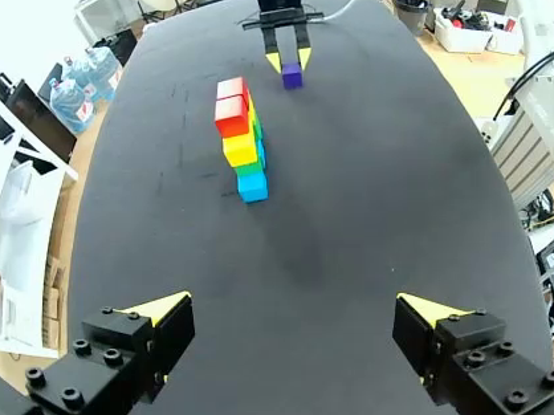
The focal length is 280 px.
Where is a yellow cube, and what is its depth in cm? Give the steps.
Pixel: (240, 149)
Edge pixels: (222, 148), (255, 142)
Size in pixels = √((255 − 222)² + (148 − 142)²) = 34 px
Physical size ≈ 3.5 cm
Depth = focal length × physical size / size in pixels = 280 × 3.5 / 34 = 28.8 cm
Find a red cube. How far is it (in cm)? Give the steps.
Pixel: (231, 110)
Edge pixels: (214, 120), (247, 113)
Size in pixels = √((247 − 214)² + (120 − 113)²) = 34 px
Physical size ≈ 3.4 cm
Depth = focal length × physical size / size in pixels = 280 × 3.4 / 34 = 28.0 cm
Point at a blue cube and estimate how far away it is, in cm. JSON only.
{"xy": [255, 183], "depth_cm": 33.0}
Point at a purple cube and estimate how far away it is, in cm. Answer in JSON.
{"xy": [293, 73], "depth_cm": 41.4}
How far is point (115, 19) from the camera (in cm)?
216.7
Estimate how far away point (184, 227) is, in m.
0.348
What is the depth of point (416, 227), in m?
0.309
